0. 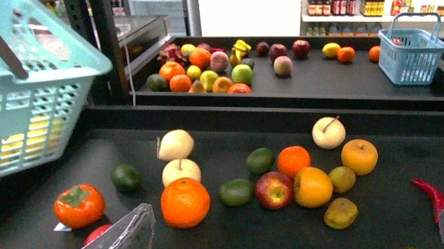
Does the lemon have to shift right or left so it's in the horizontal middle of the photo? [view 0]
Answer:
left
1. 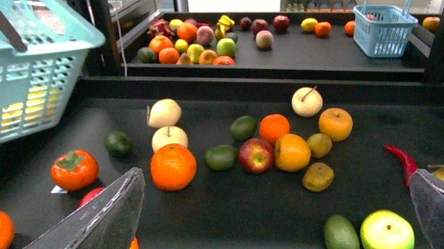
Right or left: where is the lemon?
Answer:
right
